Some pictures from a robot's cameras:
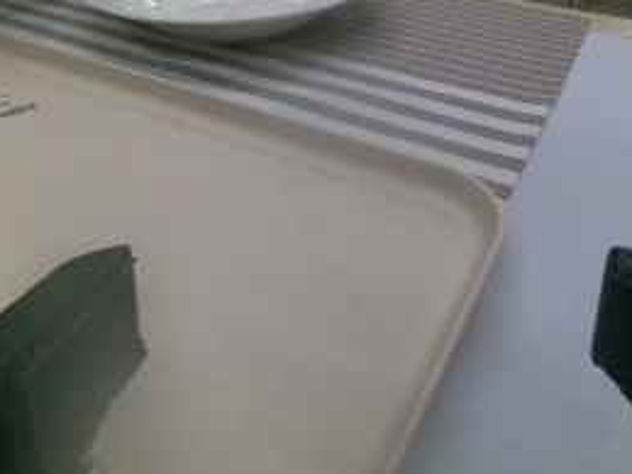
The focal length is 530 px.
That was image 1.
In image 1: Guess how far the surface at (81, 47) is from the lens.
34.2 cm
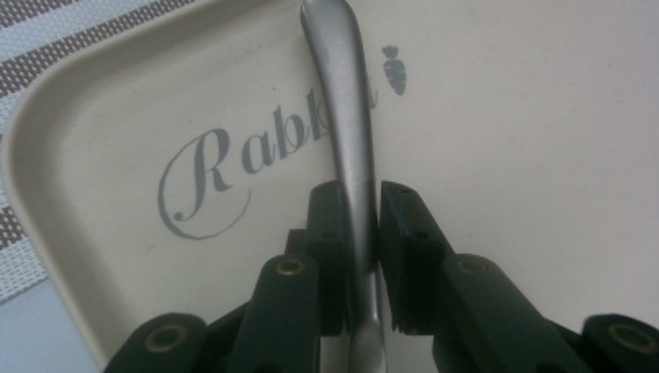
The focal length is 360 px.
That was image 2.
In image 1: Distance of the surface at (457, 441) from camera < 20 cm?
Yes
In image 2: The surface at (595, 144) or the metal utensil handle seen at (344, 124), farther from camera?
The surface at (595, 144)
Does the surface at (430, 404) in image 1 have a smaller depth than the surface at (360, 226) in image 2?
No
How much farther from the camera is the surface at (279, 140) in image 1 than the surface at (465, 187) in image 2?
12.4 cm
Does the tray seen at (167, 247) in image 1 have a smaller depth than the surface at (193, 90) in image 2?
No
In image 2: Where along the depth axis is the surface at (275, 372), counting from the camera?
4.8 cm
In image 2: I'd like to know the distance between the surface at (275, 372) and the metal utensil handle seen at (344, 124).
6.6 cm
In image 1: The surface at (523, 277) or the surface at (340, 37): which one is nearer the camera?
The surface at (523, 277)
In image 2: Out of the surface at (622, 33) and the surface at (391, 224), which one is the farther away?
The surface at (622, 33)
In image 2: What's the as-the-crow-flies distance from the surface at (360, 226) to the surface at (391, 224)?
1.2 cm
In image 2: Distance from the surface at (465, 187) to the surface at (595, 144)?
6.1 cm
